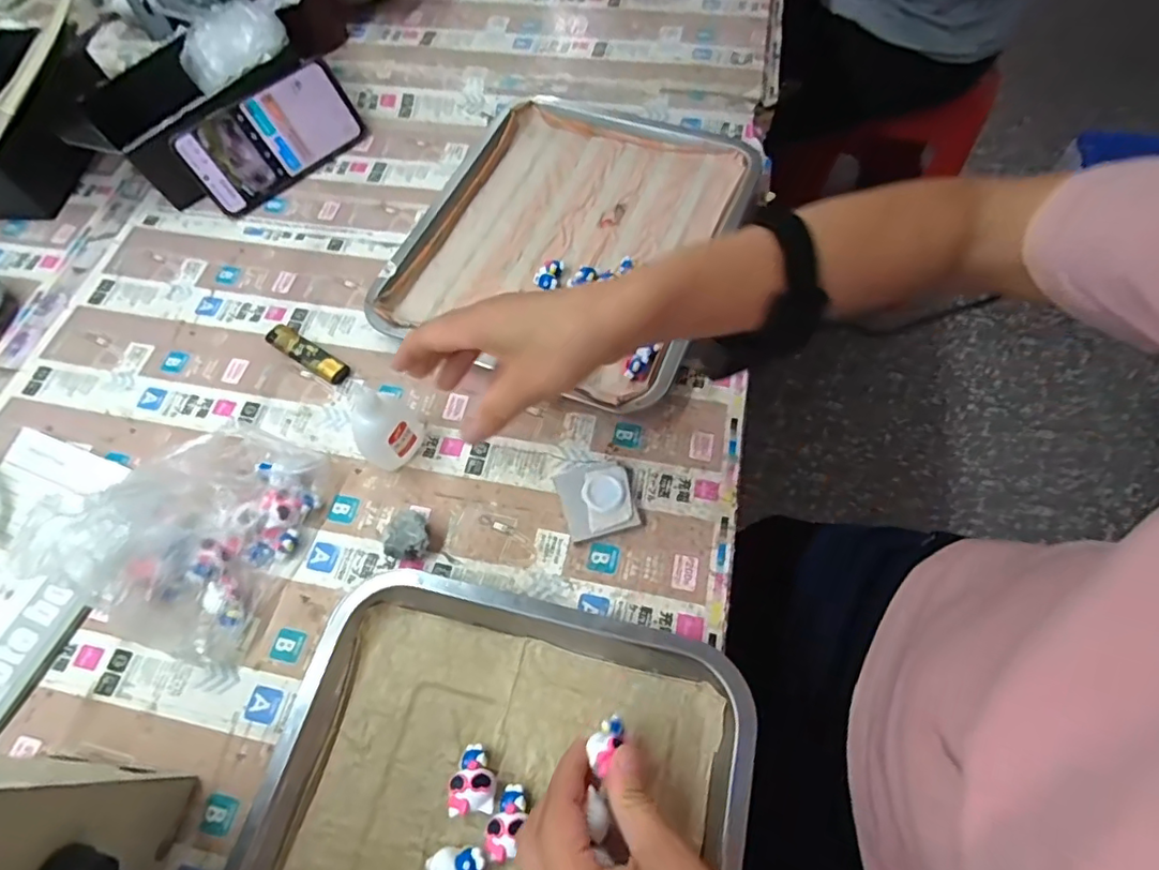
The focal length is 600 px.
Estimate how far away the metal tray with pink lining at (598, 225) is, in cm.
53.4
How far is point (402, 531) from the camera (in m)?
0.401
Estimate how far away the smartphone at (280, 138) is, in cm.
57.7
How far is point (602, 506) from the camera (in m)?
0.413
